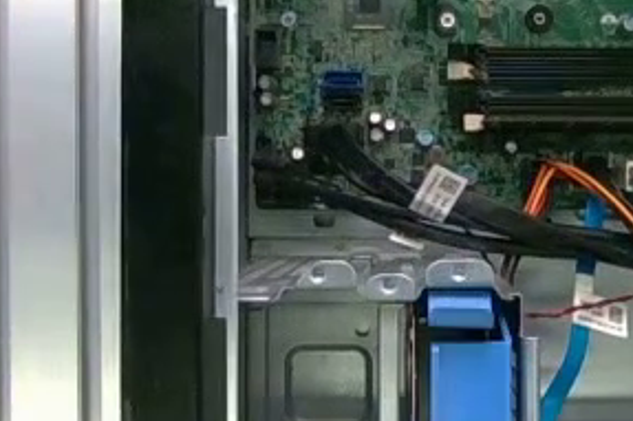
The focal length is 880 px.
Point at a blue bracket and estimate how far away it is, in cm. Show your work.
Location: (473, 371)
Opposite edges: (431, 368), (512, 365)
Size in pixels = sqrt((512 - 431)^2 + (368 - 365)^2) = 81 px
True size ≈ 2.1 cm
Distance from the camera = focal length * true size / size in pixels = 880 * 2.1 / 81 = 22.8 cm
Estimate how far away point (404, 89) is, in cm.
36.7
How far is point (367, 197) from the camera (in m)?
0.313
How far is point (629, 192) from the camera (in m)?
0.345
